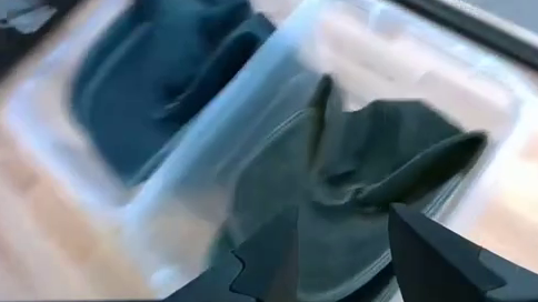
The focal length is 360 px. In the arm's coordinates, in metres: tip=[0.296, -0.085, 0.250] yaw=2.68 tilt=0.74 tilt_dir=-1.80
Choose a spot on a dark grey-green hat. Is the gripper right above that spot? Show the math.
Dark grey-green hat: at (374, 175)
Going straight down, the gripper lands at: (385, 278)
Offset right in the image ≈ -0.004 m
Offset up in the image ≈ 0.093 m
Image right, in the arm's axes = (cos(yaw), sin(yaw)) = (cos(2.68), sin(2.68)) = (-0.895, 0.445)
Image up, in the arm's axes = (-sin(yaw), cos(yaw)) = (-0.445, -0.895)
Move = offset right · image right + offset up · image up = -0.004 · (-0.895, 0.445) + 0.093 · (-0.445, -0.895) = (-0.038, -0.085) m
Target = tip + move = (0.296, -0.085) + (-0.038, -0.085) = (0.258, -0.170) m
Distance to move = √((-0.038)² + (-0.085)²) = 0.093 m
Lined up (within 0.02 m)? 0.093 ≥ 0.02, so no
